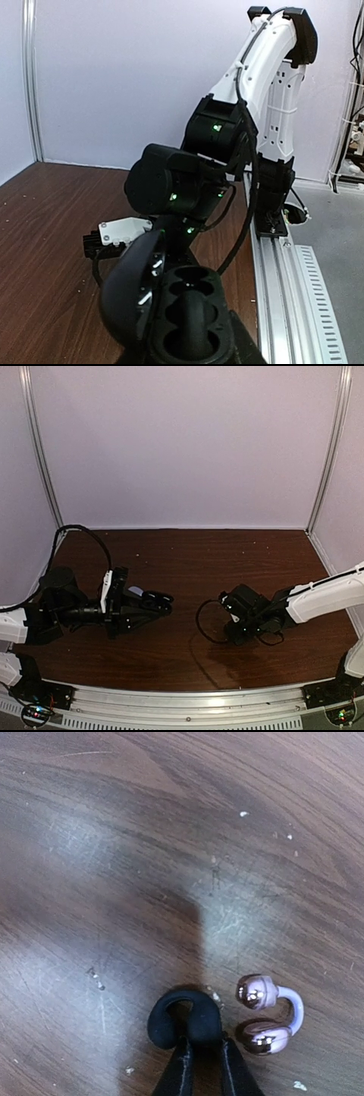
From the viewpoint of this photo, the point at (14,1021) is 9.7 cm away.
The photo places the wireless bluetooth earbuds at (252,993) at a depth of 9.4 cm.
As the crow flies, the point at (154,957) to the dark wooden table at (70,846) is 5.9 cm.
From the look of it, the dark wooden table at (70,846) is 10.1 cm from the camera.
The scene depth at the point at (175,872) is 9.9 cm.
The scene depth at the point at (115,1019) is 9.6 cm.
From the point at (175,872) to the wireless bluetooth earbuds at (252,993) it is 5.6 cm.
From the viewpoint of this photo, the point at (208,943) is 9.7 cm away.
